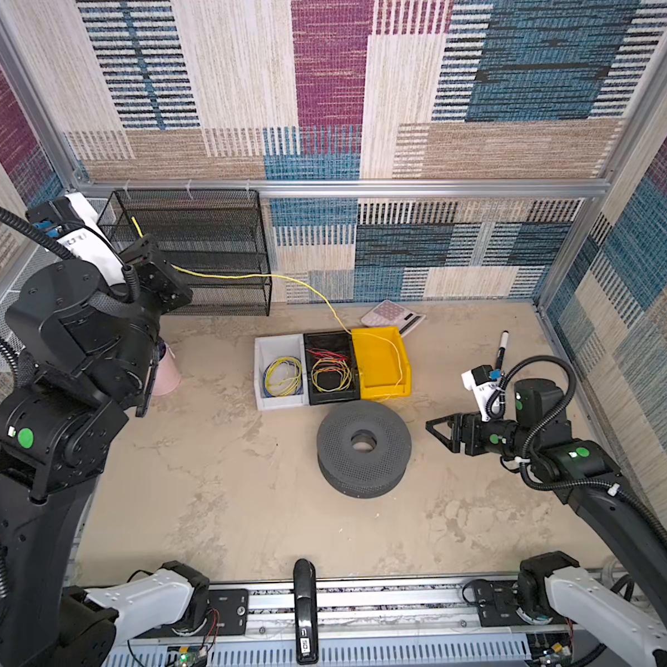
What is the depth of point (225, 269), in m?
1.175
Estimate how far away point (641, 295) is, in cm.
89.5
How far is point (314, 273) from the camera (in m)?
1.197
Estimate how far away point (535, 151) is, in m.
0.942
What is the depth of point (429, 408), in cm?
101.2
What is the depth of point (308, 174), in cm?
96.8
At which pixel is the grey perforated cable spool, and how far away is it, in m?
(364, 447), 0.934 m
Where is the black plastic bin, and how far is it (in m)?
(330, 357), 1.011 m
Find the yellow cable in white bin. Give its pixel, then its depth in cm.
(288, 387), 101.4 cm
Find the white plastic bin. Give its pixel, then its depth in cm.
(266, 348), 107.1 cm
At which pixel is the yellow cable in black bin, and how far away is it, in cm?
(327, 364), 106.2 cm
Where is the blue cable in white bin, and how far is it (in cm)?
(297, 362), 103.1 cm
